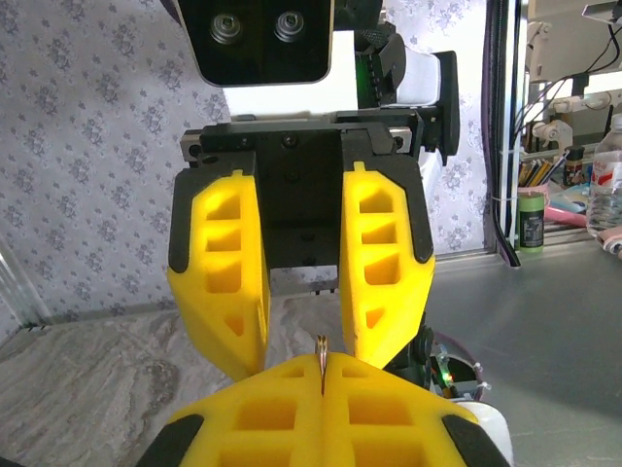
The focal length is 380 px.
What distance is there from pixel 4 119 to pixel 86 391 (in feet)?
1.648

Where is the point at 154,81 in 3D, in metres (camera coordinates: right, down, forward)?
(-0.276, -0.261, 0.646)

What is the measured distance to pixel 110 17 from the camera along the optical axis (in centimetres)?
60.4

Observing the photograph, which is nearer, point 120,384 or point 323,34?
point 323,34

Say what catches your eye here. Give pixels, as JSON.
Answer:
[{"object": "keyring", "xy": [321, 352]}]

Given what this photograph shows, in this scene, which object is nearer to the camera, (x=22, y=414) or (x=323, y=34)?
(x=323, y=34)

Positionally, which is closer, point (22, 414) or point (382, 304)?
point (382, 304)

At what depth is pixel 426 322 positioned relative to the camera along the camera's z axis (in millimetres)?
612

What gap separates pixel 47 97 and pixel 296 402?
0.800 m

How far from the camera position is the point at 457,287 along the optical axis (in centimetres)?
67.8

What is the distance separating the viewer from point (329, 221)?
0.165 m

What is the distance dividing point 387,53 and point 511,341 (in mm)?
466

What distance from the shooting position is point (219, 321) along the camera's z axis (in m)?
0.101

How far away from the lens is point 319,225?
0.542 ft

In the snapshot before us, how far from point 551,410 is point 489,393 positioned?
0.222 feet

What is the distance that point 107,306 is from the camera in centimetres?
86.2

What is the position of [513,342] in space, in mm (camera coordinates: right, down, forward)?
(283, 155, 541)

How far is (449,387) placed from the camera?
19.62 inches
